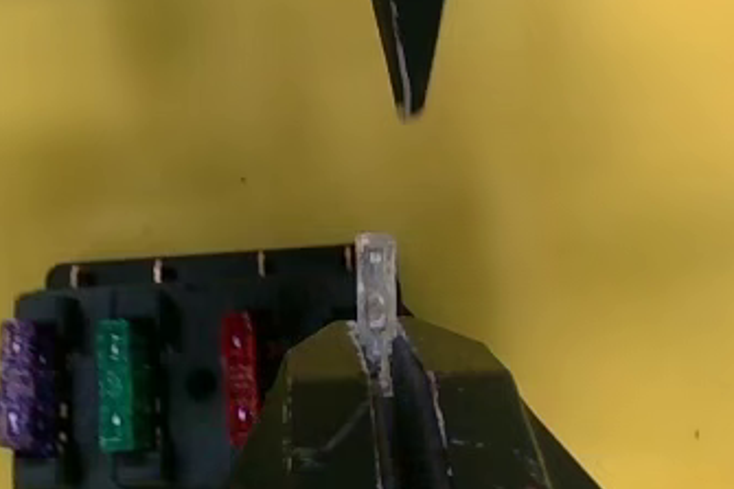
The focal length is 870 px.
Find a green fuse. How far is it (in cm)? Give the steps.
Position in the image: (121, 354)
Edges: (122, 318), (128, 449)
Span in the image = √((128 - 122)² + (449 - 318)²) = 131 px
True span ≈ 1.9 cm
Depth = focal length · true span / span in the image = 870 · 1.9 / 131 = 12.6 cm
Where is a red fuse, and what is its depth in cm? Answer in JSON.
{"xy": [239, 332], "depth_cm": 12.6}
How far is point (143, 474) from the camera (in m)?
0.128
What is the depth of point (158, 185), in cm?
16.0
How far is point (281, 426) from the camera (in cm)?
7.3
